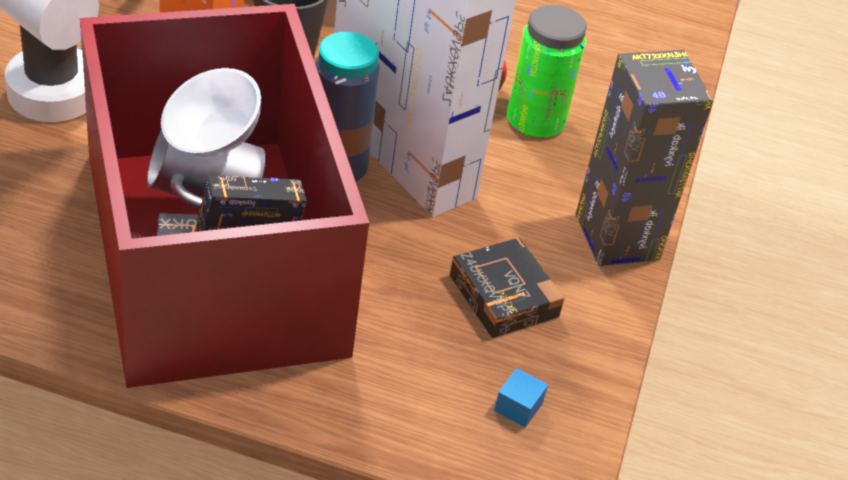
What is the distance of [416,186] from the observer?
141.3cm

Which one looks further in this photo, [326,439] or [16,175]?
[16,175]

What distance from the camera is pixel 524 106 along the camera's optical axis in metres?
1.49

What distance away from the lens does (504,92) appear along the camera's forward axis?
1.56m

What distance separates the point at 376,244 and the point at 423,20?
0.23m

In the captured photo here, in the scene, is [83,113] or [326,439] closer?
[326,439]

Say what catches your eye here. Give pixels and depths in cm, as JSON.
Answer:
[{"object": "box", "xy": [642, 155], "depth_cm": 128.8}, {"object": "jar", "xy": [547, 71], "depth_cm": 144.5}]

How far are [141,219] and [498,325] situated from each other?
0.36 meters

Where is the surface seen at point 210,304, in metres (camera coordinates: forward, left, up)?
(1.168, 0.176, -0.053)

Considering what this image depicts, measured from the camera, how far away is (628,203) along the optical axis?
1330mm

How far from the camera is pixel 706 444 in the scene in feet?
6.74

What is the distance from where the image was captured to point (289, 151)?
139.8cm

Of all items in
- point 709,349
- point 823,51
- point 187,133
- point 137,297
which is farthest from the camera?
point 823,51

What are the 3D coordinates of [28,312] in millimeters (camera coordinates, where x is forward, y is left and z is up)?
(1262, 353, -65)

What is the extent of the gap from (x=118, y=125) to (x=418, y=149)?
294 mm

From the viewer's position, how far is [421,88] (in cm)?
133.9

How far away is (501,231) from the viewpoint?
4.614 ft

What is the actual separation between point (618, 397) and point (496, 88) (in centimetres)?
31.0
